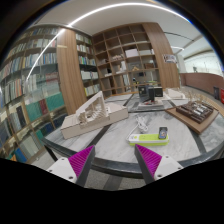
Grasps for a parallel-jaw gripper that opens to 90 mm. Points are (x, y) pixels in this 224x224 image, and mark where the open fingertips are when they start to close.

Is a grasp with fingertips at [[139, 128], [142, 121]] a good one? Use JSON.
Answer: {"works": false, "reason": "too_narrow"}

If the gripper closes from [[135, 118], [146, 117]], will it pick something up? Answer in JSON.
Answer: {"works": false, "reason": "slips"}

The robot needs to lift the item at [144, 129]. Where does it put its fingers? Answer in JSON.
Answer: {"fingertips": [[134, 125], [147, 124]]}

